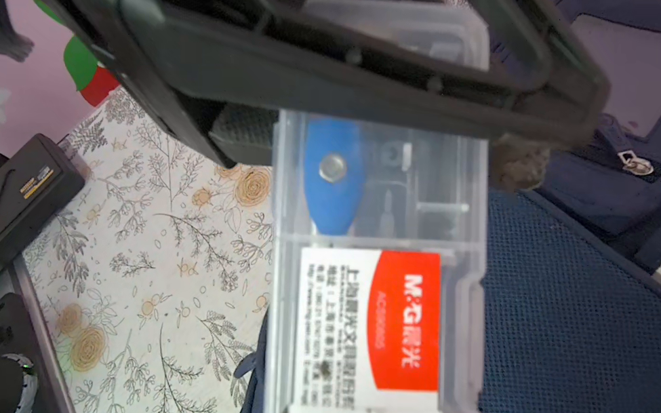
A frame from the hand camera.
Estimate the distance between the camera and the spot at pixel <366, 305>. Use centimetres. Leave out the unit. 7.5
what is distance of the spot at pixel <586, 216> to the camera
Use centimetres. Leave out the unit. 21.9
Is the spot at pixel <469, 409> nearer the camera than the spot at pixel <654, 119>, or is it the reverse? spot at pixel <469, 409>
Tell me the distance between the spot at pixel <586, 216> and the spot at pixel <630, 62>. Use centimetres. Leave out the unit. 11.9
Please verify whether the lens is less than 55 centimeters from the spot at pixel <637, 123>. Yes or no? yes
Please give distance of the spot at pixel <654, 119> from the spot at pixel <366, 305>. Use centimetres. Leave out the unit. 25.2
